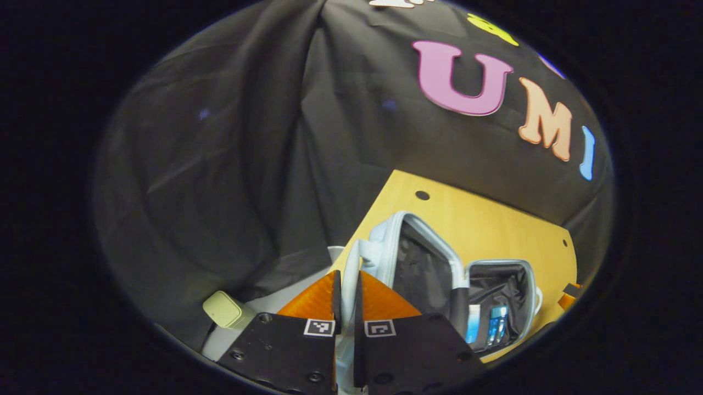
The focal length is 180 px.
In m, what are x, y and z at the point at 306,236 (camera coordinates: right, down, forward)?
(-0.218, 0.199, 0.818)

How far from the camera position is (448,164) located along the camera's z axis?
0.570m

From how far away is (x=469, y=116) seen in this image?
1.349ft

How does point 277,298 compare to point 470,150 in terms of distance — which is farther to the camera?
point 277,298

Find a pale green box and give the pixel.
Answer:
(222,308)

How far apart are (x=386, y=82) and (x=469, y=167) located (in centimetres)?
45.0

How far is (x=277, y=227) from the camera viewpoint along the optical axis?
27.54 inches

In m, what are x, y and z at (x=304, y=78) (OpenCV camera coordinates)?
(-0.167, -0.497, 0.468)

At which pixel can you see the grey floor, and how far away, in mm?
(285, 293), 768 mm

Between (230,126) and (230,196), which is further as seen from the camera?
(230,196)

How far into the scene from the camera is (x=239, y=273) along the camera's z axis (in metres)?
0.562

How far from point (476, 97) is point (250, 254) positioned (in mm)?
1038

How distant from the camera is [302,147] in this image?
638mm

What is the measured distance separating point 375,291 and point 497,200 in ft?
2.461

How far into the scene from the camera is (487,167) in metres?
0.493

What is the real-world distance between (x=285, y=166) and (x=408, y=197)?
0.461 m

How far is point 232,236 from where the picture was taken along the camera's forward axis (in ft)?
1.647

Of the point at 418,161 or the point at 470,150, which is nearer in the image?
the point at 470,150

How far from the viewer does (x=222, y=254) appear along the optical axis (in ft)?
1.575
